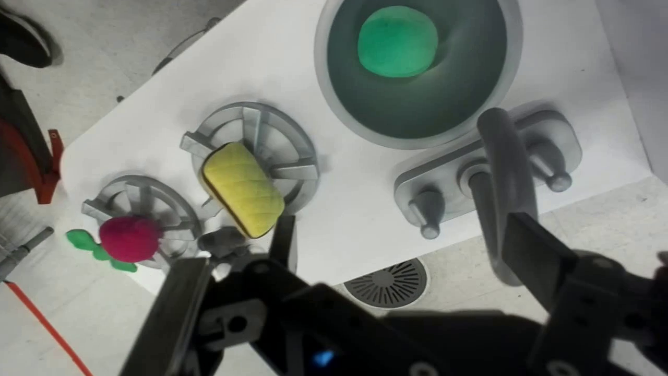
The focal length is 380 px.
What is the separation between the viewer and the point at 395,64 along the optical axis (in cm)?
34.3

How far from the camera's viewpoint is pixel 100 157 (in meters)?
0.437

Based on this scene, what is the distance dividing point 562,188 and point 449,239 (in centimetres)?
13.5

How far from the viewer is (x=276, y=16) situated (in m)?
0.331

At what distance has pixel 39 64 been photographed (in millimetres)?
898

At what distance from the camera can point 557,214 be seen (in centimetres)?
87.4

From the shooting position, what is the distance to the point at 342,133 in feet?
1.224

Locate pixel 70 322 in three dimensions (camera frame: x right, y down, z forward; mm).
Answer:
(-1013, 510, 1464)

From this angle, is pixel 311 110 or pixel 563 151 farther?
pixel 311 110

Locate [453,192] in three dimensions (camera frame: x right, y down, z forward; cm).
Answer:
(11.1, 0.3, 36.0)

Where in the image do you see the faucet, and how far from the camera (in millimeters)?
(505, 157), 204 millimeters

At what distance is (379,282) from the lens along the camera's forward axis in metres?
1.066

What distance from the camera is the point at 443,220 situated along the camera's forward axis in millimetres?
376

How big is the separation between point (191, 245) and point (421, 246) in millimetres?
273

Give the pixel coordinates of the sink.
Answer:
(418, 118)

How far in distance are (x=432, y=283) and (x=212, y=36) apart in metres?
0.906

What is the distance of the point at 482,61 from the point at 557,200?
0.151m

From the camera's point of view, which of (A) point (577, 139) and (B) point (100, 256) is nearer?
(A) point (577, 139)

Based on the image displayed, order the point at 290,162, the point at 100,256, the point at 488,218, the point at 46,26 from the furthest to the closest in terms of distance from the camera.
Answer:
the point at 46,26 > the point at 100,256 > the point at 290,162 > the point at 488,218
